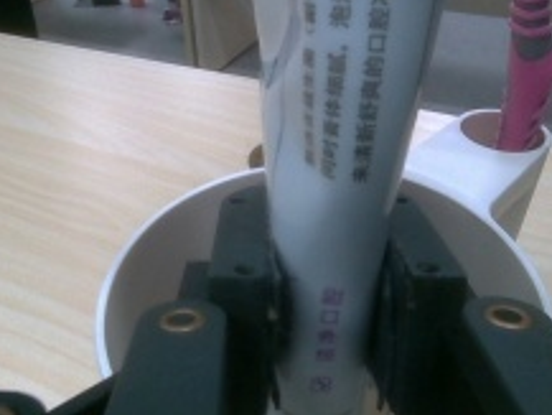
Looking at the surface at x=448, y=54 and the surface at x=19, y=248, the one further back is the surface at x=448, y=54.
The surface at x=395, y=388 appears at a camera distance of 8 cm.
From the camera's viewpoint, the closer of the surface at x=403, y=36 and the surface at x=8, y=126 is the surface at x=403, y=36.
